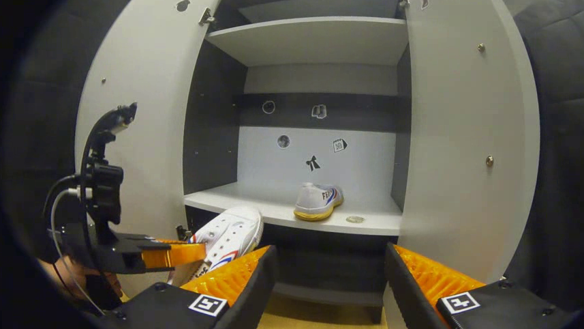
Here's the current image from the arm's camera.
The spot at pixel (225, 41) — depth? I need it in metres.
About 0.460 metres.

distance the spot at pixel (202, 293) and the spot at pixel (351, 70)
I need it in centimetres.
About 65.1 centimetres.

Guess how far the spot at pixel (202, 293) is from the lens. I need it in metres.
About 0.085 metres.

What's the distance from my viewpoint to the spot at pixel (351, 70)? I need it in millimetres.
About 565 millimetres.

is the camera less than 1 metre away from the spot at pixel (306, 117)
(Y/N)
Y.

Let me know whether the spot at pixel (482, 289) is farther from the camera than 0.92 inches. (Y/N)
Y.

